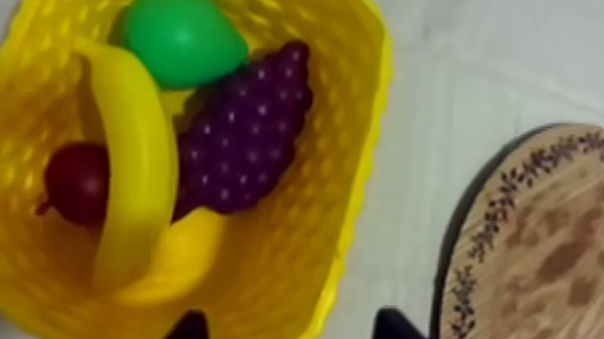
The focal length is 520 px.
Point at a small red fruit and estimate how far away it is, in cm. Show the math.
Pixel: (77, 182)
Edge pixels: (70, 221), (83, 142)
Size in the image = sqrt((83 - 70)**2 + (221 - 142)**2) = 80 px
Physical size ~ 4.6 cm
Distance from the camera = focal length * physical size / size in the image = 520 * 4.6 / 80 = 29.9 cm
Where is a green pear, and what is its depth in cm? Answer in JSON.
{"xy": [180, 32], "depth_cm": 28.8}
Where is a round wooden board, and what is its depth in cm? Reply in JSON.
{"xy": [568, 271], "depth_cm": 37.7}
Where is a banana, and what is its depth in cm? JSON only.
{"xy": [139, 175], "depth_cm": 25.7}
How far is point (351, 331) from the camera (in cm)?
34.9
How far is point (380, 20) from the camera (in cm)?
26.0
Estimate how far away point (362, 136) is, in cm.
25.9
